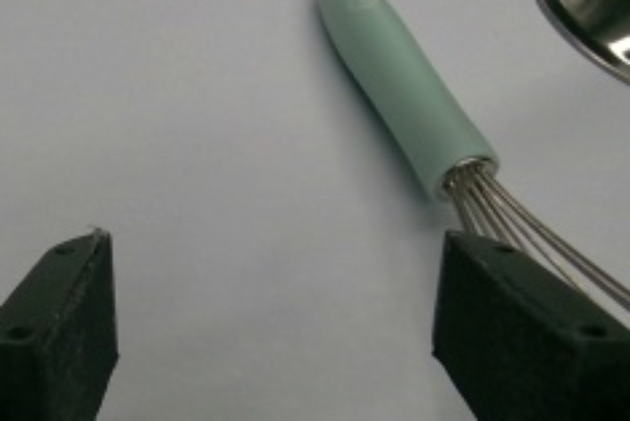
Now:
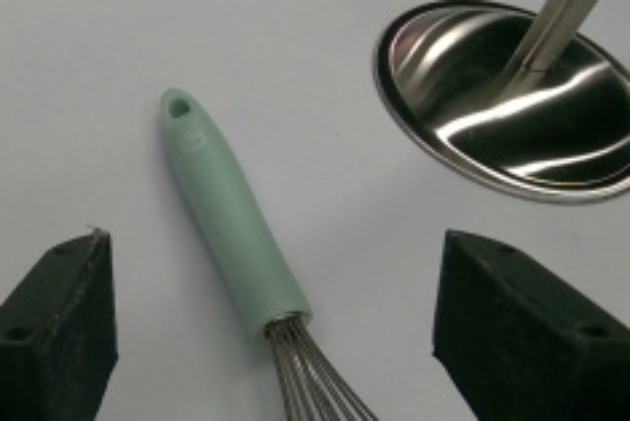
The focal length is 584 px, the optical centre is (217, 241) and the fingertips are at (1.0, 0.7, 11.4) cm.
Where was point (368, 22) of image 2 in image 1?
out of view
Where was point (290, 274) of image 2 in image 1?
[472, 125]
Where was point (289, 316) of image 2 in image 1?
[473, 161]
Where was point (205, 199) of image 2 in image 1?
[372, 57]
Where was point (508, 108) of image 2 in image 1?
out of view
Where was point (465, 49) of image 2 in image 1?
out of view
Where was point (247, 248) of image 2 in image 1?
[420, 100]
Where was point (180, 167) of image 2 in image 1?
[342, 30]
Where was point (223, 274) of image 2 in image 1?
[392, 132]
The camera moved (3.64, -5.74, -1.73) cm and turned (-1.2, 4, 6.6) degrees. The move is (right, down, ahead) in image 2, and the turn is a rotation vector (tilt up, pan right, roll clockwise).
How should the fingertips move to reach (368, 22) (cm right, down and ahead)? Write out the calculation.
Same point in image 1: out of view, so can't triangulate
Estimated depth ≈ 32.6 cm
Right of the camera = (x - centre x) · depth / focal length = (368 - 217) · 32.6 / 584 = 8.4 cm
Down from the camera = (y - centre y) · depth / focal length = (22 - 241) · 32.6 / 584 = -12.2 cm
Offset = (right, down, depth) - fingertips = (8.4, -12.2, 32.6) - (1.0, 0.7, 11.4) = (7.4, -12.9, 21.2) cm
Between the fingers? no
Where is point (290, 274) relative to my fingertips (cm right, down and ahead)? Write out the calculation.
Same point in image 1: (472, 125)
Lens distortion: small
Corrected for the turn = (472, 125) rotated by (1.2, -4, -6.6) degrees = (411, 90)
Disparity in y = 90 - 274 = -184 px
Pixels from centre = 90 - 241 = -151 px
Depth = (focal length · move down - pixels from centre · move ahead) / disparity = (584 · (-5.74) - (-151) · (-1.73)) / (-184) = (-3352.16 - 261.23) / (-184) = -3613.39 / (-184) = 19.6 cm
Right of the camera = (x - centre x) · depth / focal length = (290 - 217) · 19.6 / 584 = 2.5 cm
Down from the camera = (y - centre y) · depth / focal length = (274 - 241) · 19.6 / 584 = 1.1 cm
Offset = (right, down, depth) - fingertips = (2.5, 1.1, 19.6) - (1.0, 0.7, 11.4) = (1.5, 0.4, 8.2) cm
Between the fingers? no
